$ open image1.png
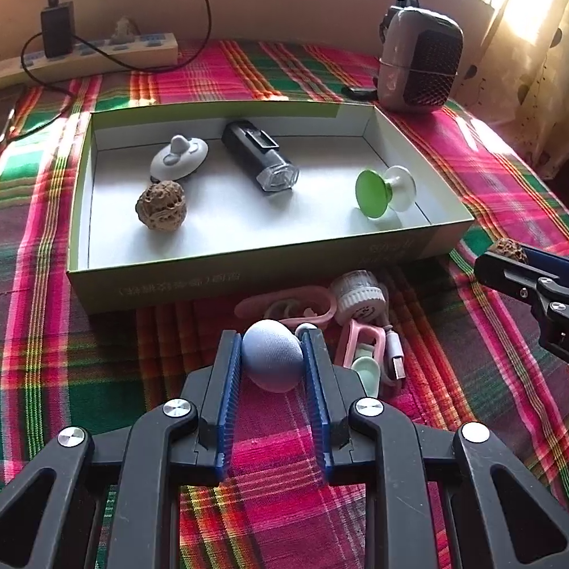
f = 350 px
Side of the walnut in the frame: left.
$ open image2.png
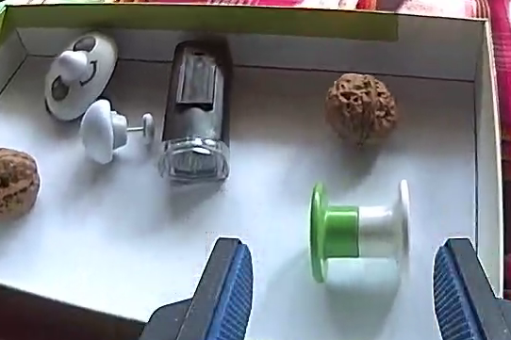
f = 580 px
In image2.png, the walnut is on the right.
